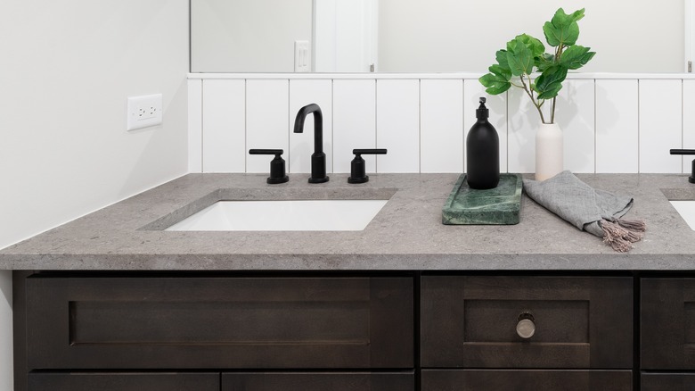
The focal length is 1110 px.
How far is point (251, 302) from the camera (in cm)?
191.9
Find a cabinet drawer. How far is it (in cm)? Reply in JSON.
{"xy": [218, 321], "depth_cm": 192.2}
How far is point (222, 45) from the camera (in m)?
2.75
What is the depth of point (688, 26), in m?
2.60
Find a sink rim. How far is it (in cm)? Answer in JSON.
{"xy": [266, 195], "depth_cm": 251.5}
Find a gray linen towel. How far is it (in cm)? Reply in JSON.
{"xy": [588, 209], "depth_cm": 205.5}
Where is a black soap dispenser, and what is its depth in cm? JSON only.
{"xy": [483, 152], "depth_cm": 235.2}
